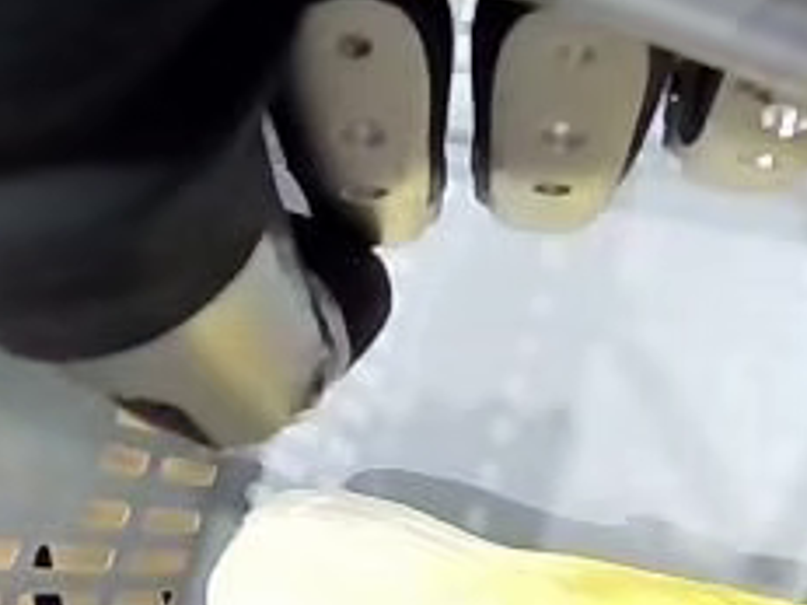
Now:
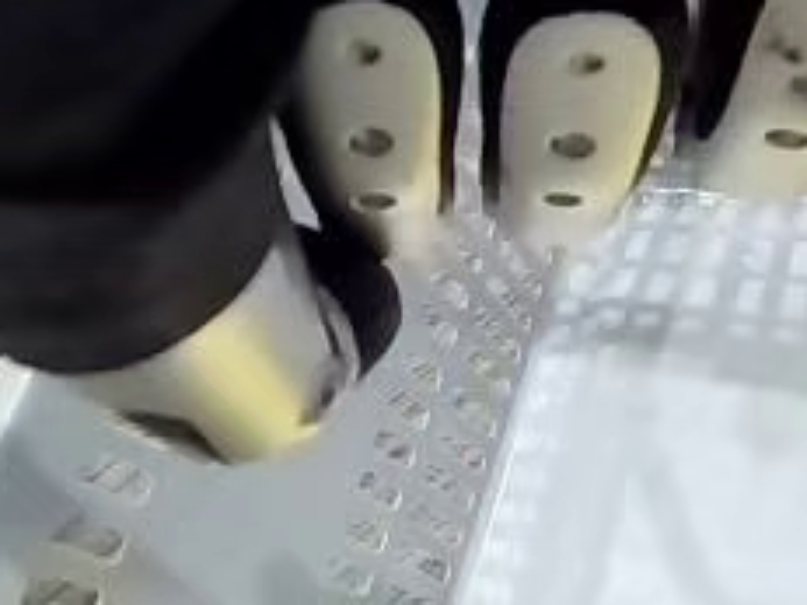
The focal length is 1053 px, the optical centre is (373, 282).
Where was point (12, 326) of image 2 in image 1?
on the gripper
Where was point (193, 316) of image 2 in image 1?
on the gripper
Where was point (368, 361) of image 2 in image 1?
on the gripper
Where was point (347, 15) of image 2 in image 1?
on the gripper
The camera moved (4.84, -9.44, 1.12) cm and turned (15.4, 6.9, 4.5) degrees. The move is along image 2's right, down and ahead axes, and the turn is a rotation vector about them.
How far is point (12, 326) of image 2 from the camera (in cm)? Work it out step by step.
Same point in image 1: it moves with the camera, so can't triangulate
Depth ≈ 8.0 cm
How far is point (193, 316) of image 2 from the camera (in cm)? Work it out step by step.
Same point in image 1: it moves with the camera, so can't triangulate
Depth ≈ 8.4 cm
